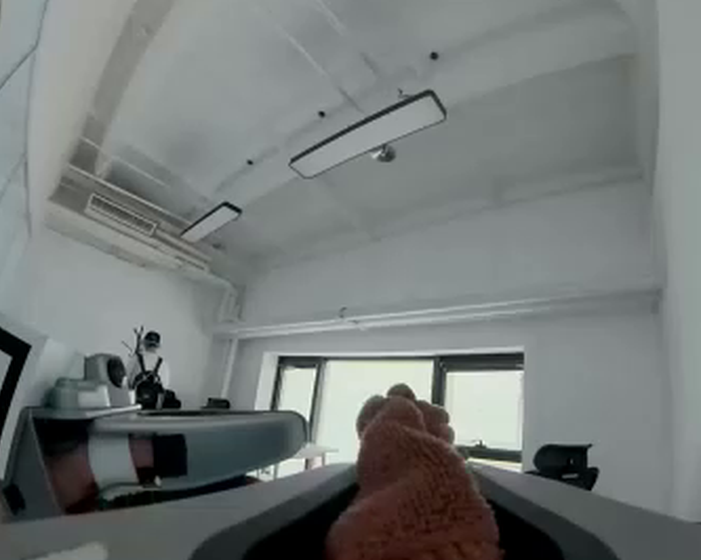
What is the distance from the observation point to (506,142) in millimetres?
2334

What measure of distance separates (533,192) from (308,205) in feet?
7.867

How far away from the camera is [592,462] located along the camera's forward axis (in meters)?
1.555

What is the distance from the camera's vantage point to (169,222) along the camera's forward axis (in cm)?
427.0

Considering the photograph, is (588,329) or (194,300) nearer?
(588,329)

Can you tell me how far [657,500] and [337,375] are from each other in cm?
348.9

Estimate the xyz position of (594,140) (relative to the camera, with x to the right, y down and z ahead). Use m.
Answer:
(1.904, -1.196, 2.006)

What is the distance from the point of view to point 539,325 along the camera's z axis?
2.240 m

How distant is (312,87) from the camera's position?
2.315 metres

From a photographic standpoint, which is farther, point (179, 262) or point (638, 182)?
point (179, 262)

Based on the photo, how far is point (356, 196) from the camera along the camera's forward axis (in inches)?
134.18

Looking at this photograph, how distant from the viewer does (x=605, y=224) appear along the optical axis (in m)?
2.009

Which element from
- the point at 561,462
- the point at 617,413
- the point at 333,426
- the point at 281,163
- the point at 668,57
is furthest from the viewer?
the point at 333,426

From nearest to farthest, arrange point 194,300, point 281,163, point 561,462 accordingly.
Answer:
point 561,462, point 281,163, point 194,300

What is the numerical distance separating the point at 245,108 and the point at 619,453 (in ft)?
12.791

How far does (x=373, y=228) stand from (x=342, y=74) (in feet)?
6.110

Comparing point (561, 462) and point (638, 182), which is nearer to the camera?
point (561, 462)

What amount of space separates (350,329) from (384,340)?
20.50 inches

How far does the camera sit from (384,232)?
11.891ft

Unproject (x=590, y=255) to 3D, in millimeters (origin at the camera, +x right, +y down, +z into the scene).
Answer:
(1813, -223, 2003)

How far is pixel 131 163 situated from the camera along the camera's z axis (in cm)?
331.4

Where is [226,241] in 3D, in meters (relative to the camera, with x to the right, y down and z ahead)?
(-1.845, -0.585, 4.721)

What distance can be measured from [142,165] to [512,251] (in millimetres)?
3992
